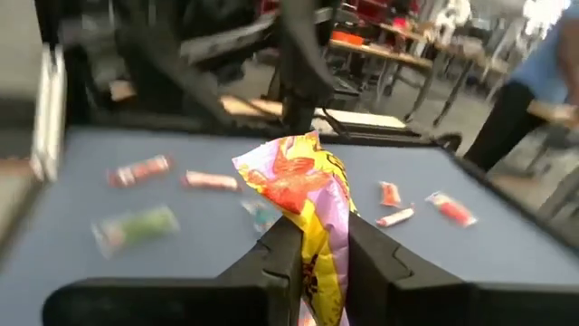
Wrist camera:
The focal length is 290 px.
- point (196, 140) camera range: 46 centimeters
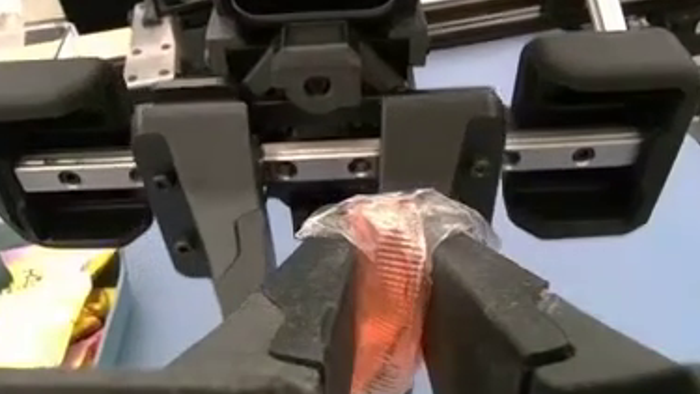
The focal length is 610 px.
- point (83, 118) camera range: 16 centimeters
